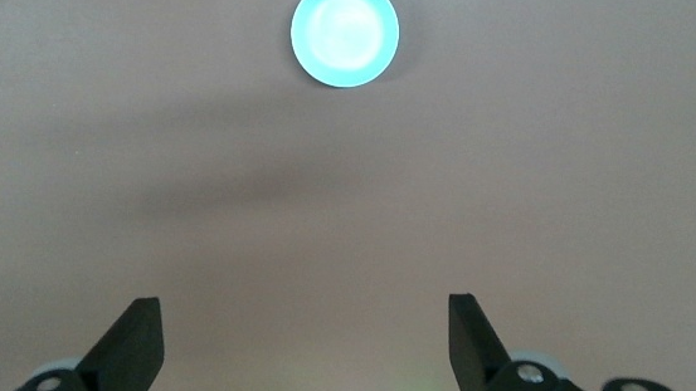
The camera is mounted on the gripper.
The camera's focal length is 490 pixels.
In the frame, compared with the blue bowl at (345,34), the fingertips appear lower.
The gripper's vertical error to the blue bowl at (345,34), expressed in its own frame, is 0.120m up.
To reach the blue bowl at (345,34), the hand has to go right.
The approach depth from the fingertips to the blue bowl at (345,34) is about 0.433m.
